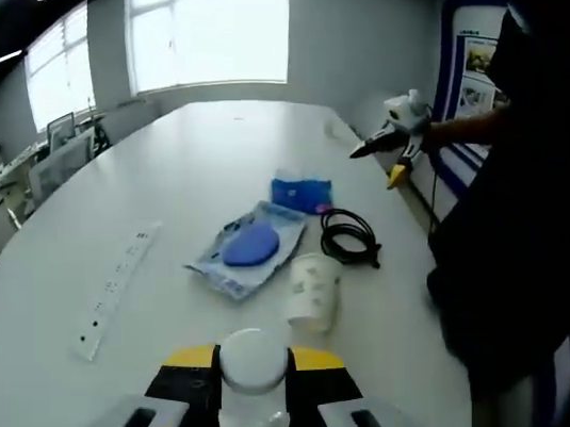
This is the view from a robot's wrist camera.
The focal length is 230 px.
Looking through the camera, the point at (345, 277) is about 13.5 inches away.
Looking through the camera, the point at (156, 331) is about 9.7 inches away.
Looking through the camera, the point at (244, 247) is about 14.1 inches away.
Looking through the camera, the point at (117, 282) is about 11.8 inches away.
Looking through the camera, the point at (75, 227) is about 15.9 inches away.
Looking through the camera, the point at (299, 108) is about 52.5 inches away.
